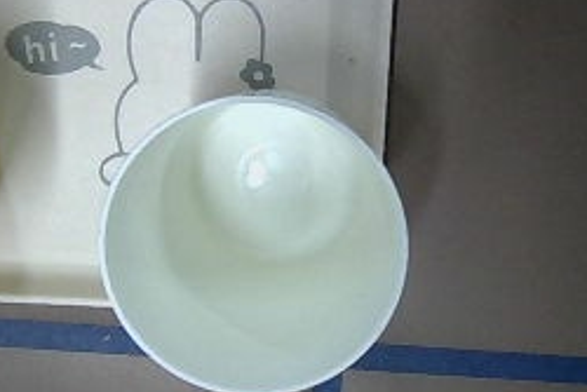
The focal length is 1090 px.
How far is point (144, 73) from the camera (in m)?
0.34
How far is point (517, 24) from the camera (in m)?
0.34
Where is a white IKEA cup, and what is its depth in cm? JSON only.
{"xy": [257, 245], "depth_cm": 35.6}
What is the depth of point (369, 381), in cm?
37.2
